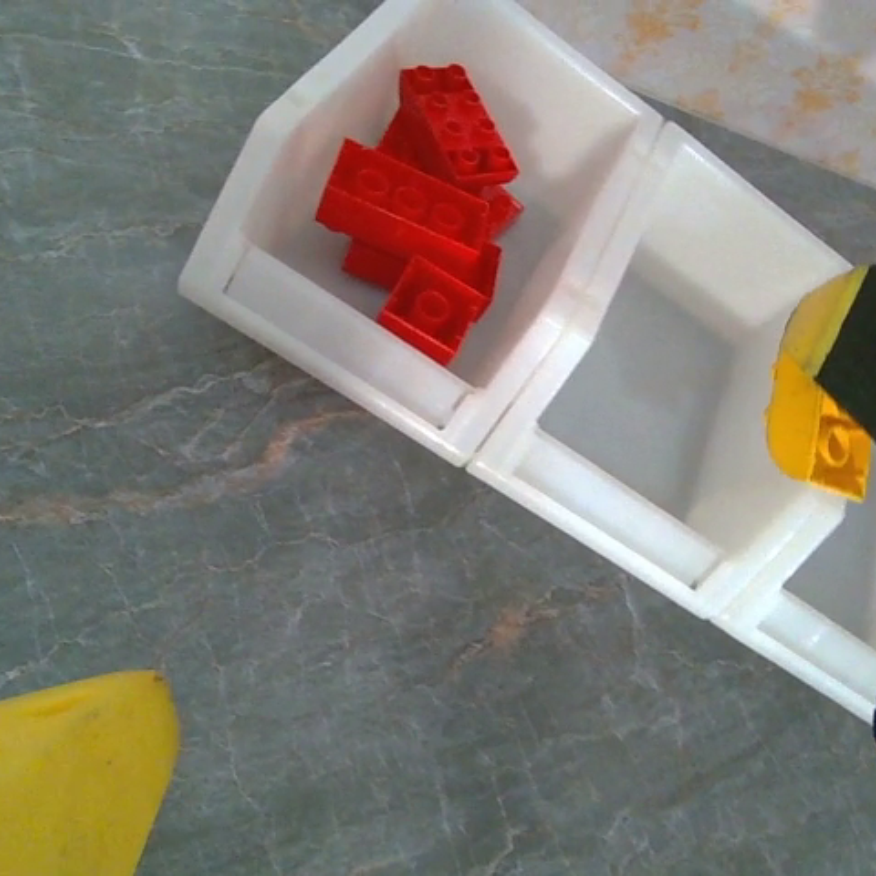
- What advance is still needed to bring the fingertips level with the red lego @ (380, 201)?
- Approximately 22 cm
- Could you tell me the side and height adjustment to line the gripper up with the red lego @ (380, 201)?
- 6 cm left, then 3 cm up
